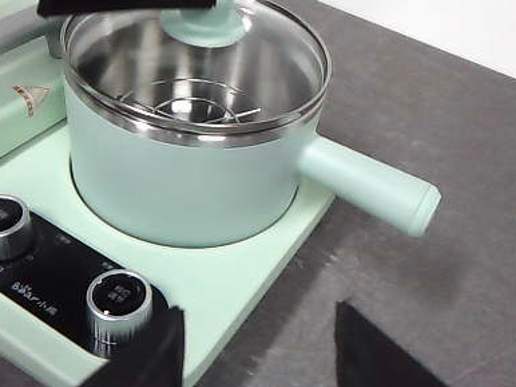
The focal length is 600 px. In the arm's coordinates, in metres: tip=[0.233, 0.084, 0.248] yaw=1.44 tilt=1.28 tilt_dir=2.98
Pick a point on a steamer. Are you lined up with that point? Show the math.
Steamer: at (187, 176)
Where the gripper would land if lowered vertically: below the image
Error right in the image ≈ -0.027 m
Error up in the image ≈ 0.177 m
Image right, in the arm's axes = (cos(yaw), sin(yaw)) = (cos(1.44), sin(1.44)) = (0.130, 0.991)
Image up, in the arm's axes = (-sin(yaw), cos(yaw)) = (-0.991, 0.130)
Move = error right × image right + error up × image up = -0.027 × (0.130, 0.991) + 0.177 × (-0.991, 0.130) = (-0.179, -0.004) m
New position = tip + move = (0.233, 0.084) + (-0.179, -0.004) = (0.054, 0.080) m
Distance to move = √((-0.179)² + (-0.004)²) = 0.179 m
Lined up (within 0.02 m)? 0.179 ≥ 0.02, so no
